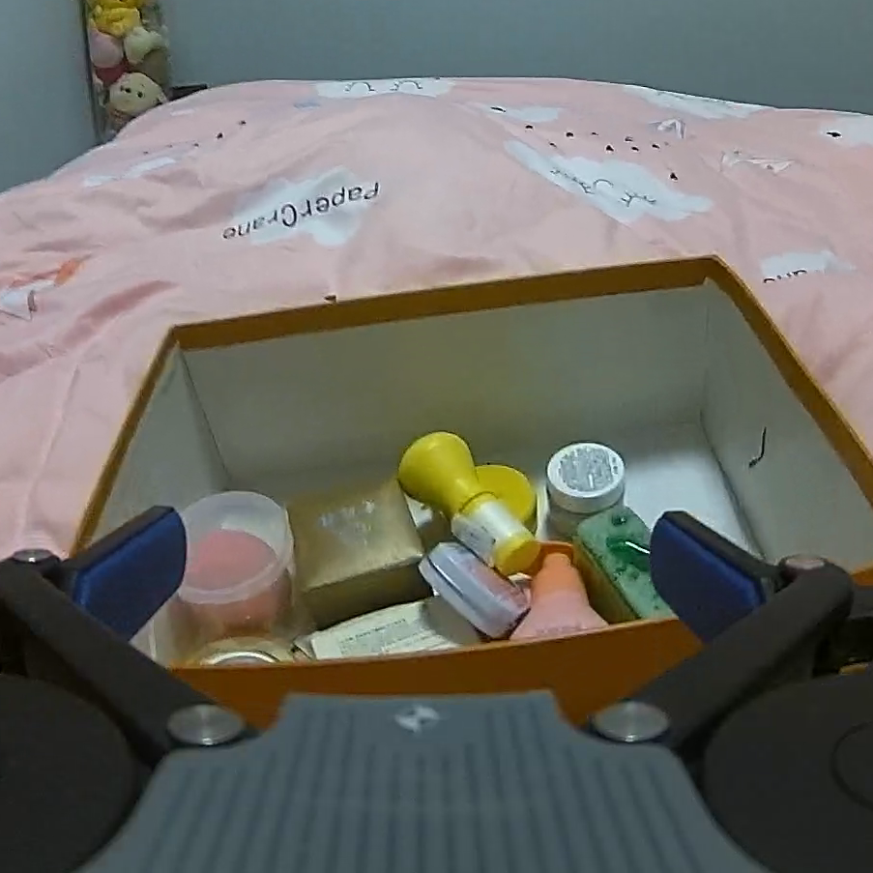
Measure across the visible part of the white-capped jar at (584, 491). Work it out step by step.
Actual size ~ 3.9 cm
Opposite edges: (547, 491), (625, 491)
Size in pixels = 625 - 547 = 78 px
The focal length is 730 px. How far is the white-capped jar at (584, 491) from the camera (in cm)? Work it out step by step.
Distance = focal length * actual size / size in pixels = 730 * 3.9 / 78 = 36.5 cm
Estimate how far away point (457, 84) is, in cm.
129.6
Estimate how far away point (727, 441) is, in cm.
36.6
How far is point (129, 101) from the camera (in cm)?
204.8
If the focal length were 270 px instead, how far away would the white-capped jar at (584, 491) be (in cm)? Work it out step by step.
Distance = focal length * actual size / size in pixels = 270 * 3.9 / 78 = 13.5 cm
